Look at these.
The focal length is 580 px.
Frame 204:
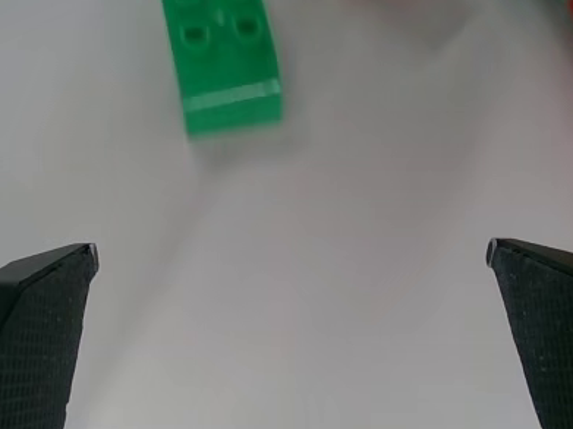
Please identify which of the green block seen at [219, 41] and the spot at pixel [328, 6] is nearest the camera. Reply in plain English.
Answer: Going with the green block seen at [219, 41].
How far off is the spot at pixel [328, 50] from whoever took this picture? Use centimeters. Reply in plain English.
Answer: It's about 20.3 centimeters away.
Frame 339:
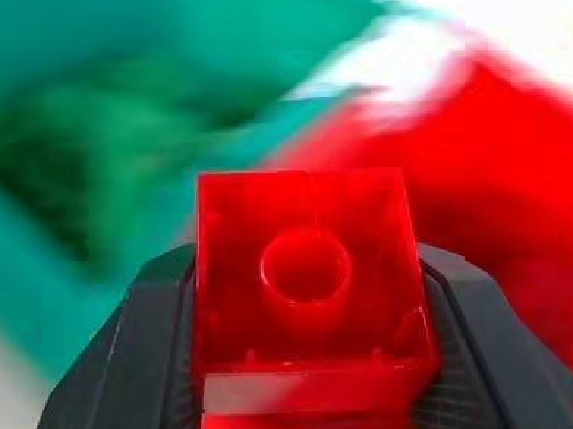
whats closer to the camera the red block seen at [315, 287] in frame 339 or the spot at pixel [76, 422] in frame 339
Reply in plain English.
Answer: The spot at pixel [76, 422] in frame 339 sits closer.
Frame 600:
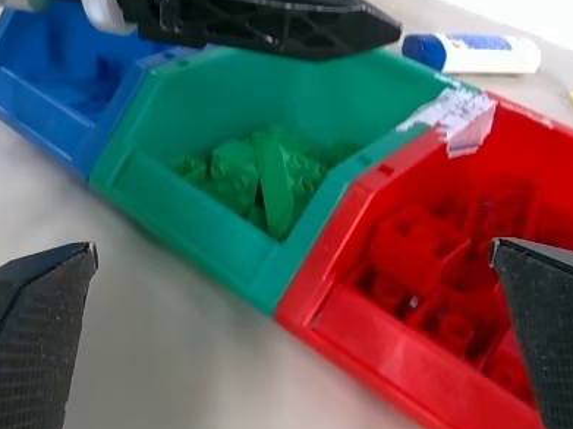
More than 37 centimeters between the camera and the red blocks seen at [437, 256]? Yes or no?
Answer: No.
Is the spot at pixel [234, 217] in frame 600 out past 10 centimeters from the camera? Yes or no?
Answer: Yes.
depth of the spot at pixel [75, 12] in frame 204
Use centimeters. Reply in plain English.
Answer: Close to 19.8 centimeters.
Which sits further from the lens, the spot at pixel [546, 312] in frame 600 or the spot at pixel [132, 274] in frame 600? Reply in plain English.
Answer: It would be the spot at pixel [132, 274] in frame 600.
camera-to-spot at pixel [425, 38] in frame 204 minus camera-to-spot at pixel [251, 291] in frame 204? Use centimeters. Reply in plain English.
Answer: It's 2.9 centimeters farther away.
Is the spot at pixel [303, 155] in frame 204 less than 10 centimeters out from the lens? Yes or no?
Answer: No.
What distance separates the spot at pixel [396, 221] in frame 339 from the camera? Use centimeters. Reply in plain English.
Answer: 8.3 centimeters or so.
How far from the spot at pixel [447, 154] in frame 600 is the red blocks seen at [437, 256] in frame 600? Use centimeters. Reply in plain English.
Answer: Around 5.9 centimeters, point to point.
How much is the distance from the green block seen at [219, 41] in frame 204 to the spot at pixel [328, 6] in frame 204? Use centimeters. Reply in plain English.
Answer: 5.1 centimeters or so.
